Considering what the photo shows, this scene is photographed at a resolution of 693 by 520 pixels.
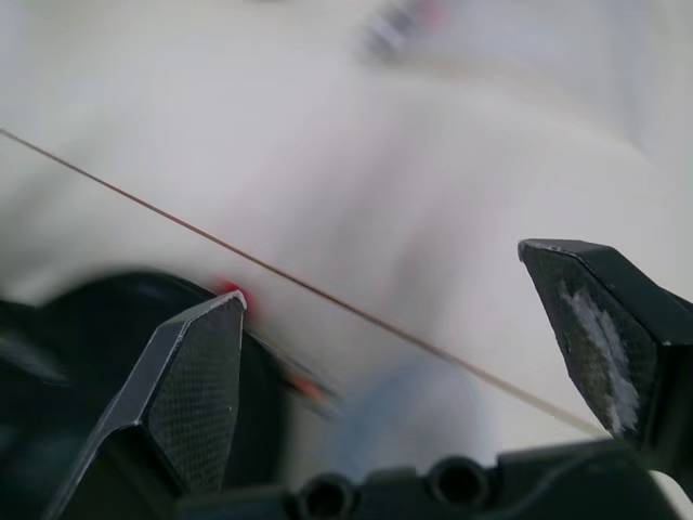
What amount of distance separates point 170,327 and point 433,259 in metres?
0.20

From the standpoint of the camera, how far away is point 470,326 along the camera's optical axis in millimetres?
237

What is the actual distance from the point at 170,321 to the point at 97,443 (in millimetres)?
28

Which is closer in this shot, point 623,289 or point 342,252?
point 623,289

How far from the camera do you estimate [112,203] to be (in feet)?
0.89

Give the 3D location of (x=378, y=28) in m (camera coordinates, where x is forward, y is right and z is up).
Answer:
(0.306, 0.027, 0.167)

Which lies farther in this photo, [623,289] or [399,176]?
[399,176]

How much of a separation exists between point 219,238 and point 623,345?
22.4cm

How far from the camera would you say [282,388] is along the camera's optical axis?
211 millimetres

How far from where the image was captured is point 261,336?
0.23m

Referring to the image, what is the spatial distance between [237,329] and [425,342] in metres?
0.15

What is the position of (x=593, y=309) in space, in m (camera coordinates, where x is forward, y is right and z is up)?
(0.072, 0.043, -0.008)

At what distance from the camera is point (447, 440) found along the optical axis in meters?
0.21

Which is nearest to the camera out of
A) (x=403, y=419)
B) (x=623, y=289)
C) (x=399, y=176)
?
(x=623, y=289)

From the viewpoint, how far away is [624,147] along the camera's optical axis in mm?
307

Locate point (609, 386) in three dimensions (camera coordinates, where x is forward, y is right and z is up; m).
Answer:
(0.070, 0.045, -0.021)

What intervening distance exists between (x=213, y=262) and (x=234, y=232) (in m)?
0.02

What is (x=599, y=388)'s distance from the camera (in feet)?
0.24

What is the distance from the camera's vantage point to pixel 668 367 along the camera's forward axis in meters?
0.06

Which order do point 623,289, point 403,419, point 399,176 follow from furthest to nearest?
point 399,176 > point 403,419 > point 623,289

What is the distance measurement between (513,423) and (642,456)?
165 mm

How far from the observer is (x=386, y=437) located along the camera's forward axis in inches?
8.08

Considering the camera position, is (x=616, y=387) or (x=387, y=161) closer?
(x=616, y=387)
